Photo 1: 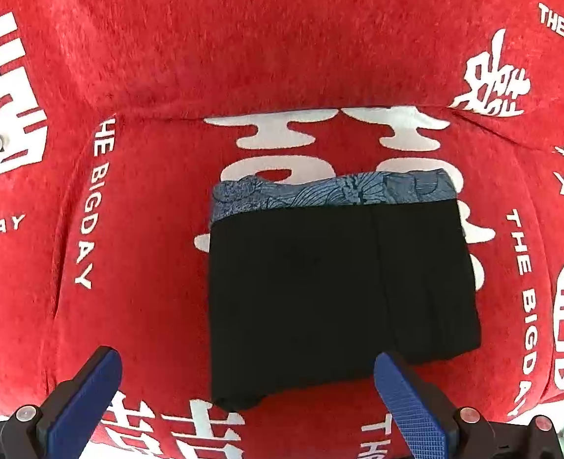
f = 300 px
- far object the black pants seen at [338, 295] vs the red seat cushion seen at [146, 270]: the red seat cushion
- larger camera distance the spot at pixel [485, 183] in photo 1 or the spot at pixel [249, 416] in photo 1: the spot at pixel [485, 183] in photo 1
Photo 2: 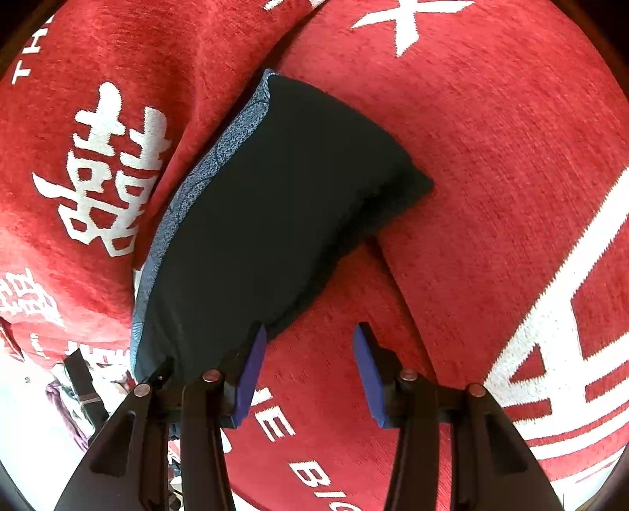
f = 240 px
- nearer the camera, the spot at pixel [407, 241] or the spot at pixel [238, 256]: the spot at pixel [407, 241]
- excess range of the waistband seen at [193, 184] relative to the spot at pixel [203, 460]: 5 in
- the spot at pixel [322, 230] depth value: 5 in
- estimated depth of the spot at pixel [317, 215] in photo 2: 5 in
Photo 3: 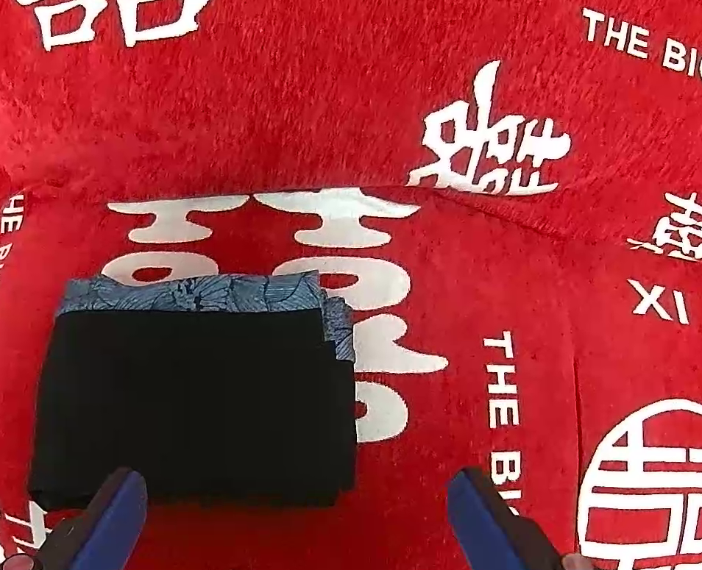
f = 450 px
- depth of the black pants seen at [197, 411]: 13 in
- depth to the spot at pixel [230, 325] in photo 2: 6 in
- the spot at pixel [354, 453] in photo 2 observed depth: 4 in
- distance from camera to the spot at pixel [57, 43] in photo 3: 14 in
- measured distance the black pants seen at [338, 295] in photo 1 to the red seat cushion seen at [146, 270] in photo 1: 9 in
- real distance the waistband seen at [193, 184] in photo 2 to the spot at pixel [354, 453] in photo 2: 9 in
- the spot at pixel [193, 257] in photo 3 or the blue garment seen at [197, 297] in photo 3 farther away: the spot at pixel [193, 257] in photo 3
